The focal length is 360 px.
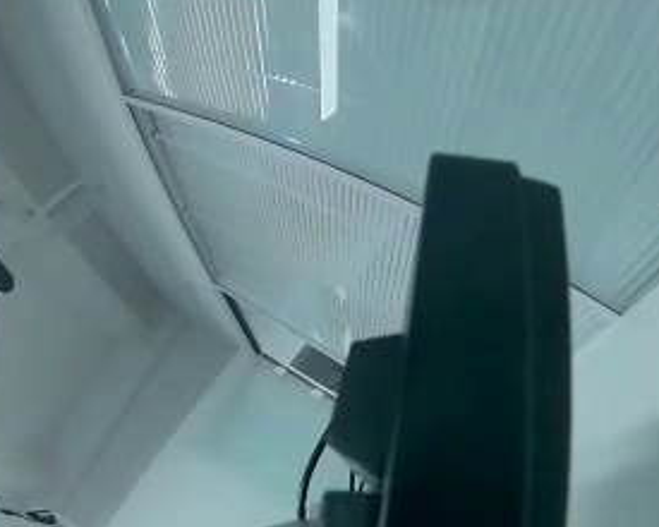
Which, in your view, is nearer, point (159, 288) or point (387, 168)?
point (387, 168)

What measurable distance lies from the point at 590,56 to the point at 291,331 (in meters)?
1.537

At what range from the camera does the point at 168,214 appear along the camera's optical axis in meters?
1.495

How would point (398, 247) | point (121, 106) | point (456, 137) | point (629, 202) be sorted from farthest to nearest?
point (121, 106) > point (398, 247) > point (456, 137) > point (629, 202)

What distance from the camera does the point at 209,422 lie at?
2285 millimetres

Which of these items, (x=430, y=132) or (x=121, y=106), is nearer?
(x=430, y=132)

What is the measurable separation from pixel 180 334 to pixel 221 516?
136.1cm

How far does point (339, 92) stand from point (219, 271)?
3.911 feet

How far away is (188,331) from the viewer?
8.896 ft

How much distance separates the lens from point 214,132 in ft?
3.274

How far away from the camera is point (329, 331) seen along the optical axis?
4.672 ft

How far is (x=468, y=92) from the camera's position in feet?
1.749

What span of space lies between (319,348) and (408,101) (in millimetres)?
1218

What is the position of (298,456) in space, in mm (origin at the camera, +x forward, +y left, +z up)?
(2068, 228, -1192)

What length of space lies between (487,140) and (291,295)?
992 millimetres

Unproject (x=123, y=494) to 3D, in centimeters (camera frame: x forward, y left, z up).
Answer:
(205.3, 149.3, -148.9)

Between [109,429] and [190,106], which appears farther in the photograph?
[109,429]

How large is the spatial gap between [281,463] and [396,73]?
2.188 metres

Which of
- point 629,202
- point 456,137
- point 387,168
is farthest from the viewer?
point 387,168

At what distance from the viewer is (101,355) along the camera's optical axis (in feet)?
8.103

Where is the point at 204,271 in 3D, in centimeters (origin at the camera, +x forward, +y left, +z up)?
(177.4, 60.5, -2.9)

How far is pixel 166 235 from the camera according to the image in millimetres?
1766

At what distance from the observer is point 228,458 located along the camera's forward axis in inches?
83.70
